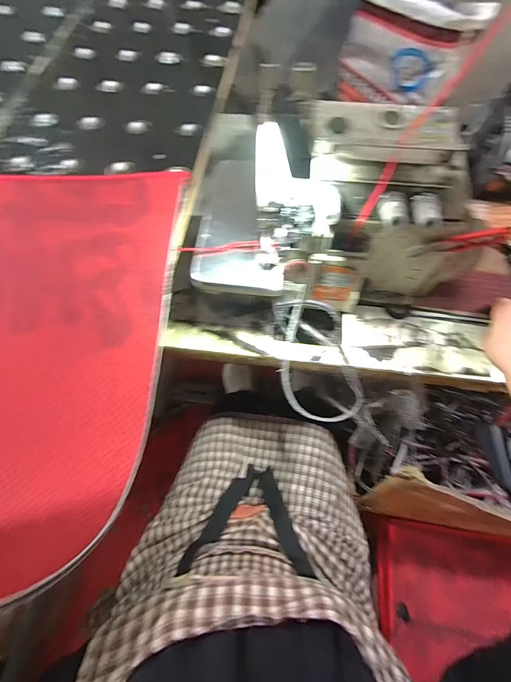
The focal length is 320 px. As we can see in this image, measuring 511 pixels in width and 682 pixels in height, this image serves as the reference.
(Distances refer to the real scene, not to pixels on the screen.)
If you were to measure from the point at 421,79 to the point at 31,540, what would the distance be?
1.382m

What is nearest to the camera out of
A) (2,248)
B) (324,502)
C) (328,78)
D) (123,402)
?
(123,402)

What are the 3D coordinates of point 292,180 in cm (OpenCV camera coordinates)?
(4.0, -17.0, 34.0)

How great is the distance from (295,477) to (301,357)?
23.9cm

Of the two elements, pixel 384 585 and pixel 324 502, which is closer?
pixel 324 502

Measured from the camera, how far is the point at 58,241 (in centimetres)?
42.3

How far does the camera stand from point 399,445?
753 mm

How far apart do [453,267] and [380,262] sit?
10.1cm

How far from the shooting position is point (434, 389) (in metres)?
0.826

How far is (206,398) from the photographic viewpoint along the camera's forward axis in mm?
1244

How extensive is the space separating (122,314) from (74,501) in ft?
0.663

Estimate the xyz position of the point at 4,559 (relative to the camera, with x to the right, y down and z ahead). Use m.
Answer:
(-0.209, 0.183, 0.261)

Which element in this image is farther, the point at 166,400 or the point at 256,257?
the point at 166,400

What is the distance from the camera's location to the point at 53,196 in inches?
18.06

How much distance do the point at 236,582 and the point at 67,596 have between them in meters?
0.982

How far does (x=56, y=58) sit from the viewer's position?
628mm

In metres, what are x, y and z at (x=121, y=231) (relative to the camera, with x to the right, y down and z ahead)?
(-0.179, -0.145, 0.427)

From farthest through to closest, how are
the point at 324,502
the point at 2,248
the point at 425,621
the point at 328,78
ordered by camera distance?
the point at 328,78 → the point at 425,621 → the point at 324,502 → the point at 2,248

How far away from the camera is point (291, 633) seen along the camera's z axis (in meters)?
0.219

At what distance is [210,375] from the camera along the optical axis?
4.089 ft

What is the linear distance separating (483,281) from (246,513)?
52.5 centimetres

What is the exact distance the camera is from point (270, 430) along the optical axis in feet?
2.051

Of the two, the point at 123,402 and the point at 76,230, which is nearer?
the point at 123,402
